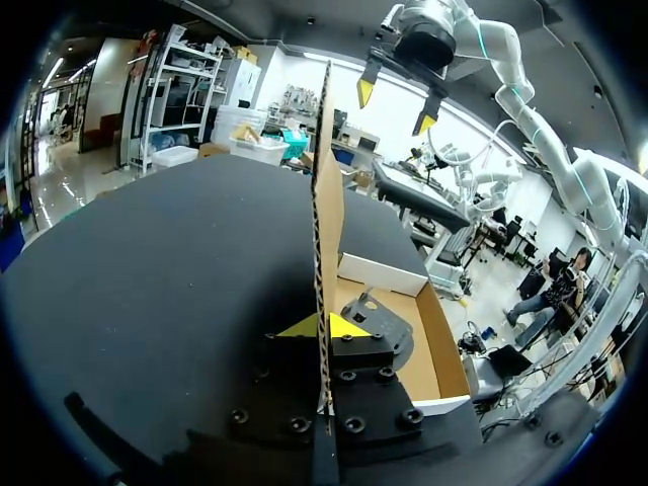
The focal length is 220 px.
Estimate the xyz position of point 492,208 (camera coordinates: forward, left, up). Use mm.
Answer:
(1309, -1324, 237)

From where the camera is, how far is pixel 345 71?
12.337 feet

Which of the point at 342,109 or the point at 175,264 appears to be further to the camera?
the point at 342,109

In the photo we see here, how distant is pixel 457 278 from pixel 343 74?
467.7 centimetres

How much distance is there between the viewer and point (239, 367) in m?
0.145

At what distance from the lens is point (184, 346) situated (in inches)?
5.41

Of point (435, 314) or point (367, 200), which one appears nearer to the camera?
point (435, 314)

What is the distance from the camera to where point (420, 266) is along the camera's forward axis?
0.403m

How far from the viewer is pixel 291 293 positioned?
241mm

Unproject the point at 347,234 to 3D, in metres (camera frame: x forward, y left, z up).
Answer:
(0.419, -0.043, 0.007)

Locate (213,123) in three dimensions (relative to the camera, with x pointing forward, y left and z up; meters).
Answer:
(2.998, 1.989, 2.030)

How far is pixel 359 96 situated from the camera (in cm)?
23.1

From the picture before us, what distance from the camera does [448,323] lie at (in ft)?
0.728

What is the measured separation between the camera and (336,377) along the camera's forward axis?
0.215 feet

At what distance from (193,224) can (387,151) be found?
482.7 cm

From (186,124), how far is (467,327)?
4373mm

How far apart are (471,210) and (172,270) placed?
6.535 ft

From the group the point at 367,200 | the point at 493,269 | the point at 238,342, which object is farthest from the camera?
the point at 493,269

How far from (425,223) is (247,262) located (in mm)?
2695

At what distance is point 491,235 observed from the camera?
285.6cm

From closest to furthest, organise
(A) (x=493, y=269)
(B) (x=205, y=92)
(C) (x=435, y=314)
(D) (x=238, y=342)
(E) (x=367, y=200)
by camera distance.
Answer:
(D) (x=238, y=342) → (C) (x=435, y=314) → (E) (x=367, y=200) → (B) (x=205, y=92) → (A) (x=493, y=269)

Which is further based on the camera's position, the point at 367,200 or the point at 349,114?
the point at 349,114

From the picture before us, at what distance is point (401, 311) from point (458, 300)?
2.013 m
